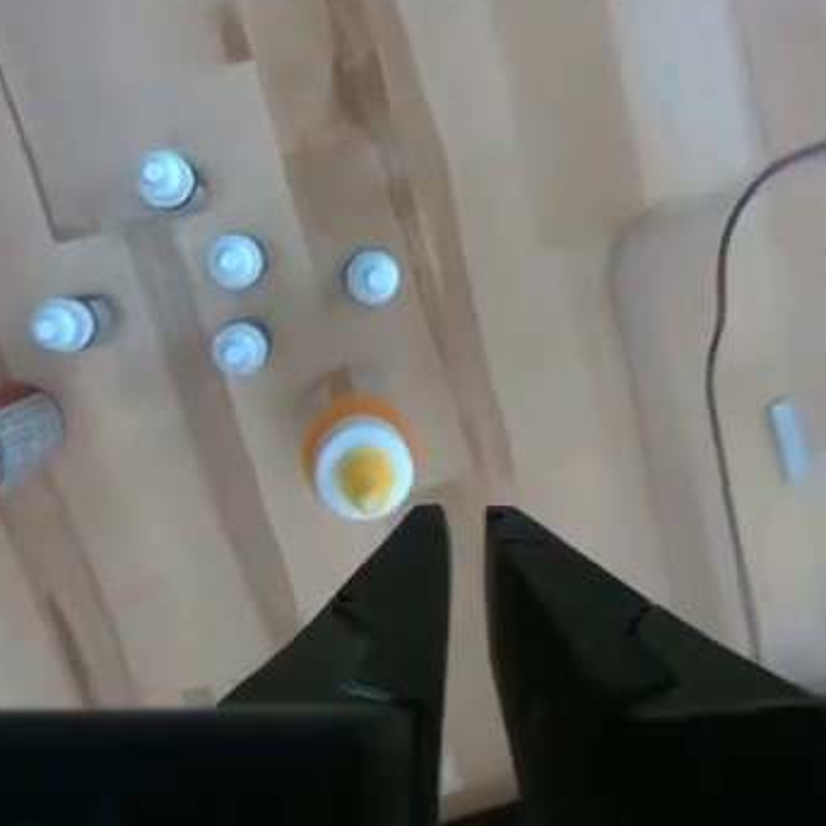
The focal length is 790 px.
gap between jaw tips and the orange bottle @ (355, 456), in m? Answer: 0.103 m
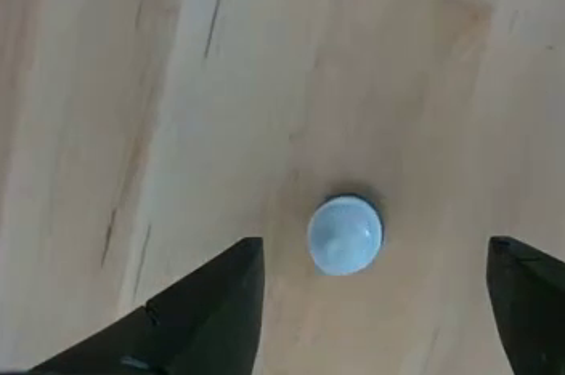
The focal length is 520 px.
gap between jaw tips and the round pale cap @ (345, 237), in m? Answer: 0.011 m
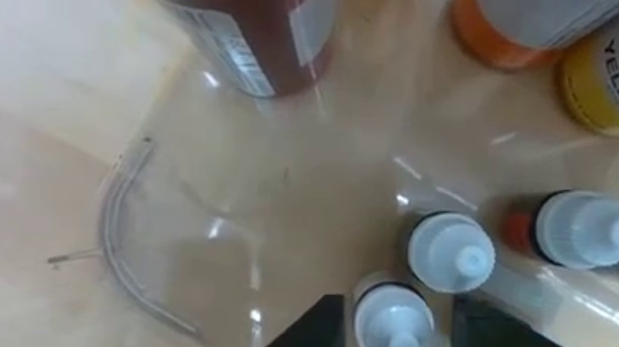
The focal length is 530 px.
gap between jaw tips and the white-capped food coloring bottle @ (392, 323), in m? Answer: 0.005 m
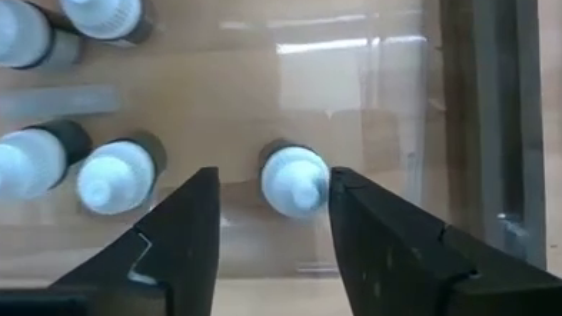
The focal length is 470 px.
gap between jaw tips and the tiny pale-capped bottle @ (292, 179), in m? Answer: 0.010 m
